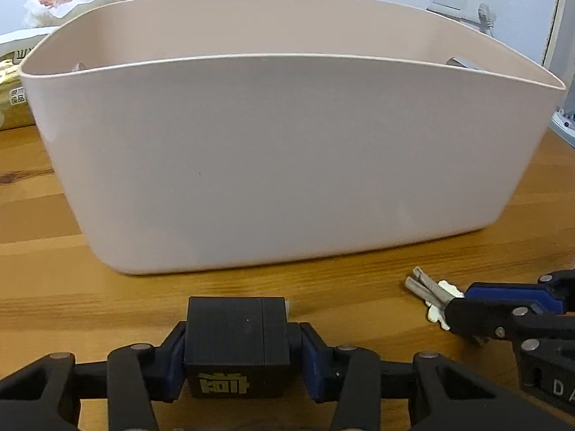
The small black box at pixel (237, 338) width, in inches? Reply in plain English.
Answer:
Width-wise, the small black box at pixel (237, 338) comes in at 1.4 inches.
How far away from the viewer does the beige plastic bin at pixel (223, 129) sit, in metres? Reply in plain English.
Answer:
The beige plastic bin at pixel (223, 129) has a depth from the camera of 0.123 metres.
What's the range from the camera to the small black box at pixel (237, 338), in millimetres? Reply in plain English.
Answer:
Looking through the camera, the small black box at pixel (237, 338) is about 127 millimetres away.
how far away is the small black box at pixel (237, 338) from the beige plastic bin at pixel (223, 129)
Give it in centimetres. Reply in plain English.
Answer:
In the real scene, the beige plastic bin at pixel (223, 129) and the small black box at pixel (237, 338) are separated by 7.2 centimetres, point to point.
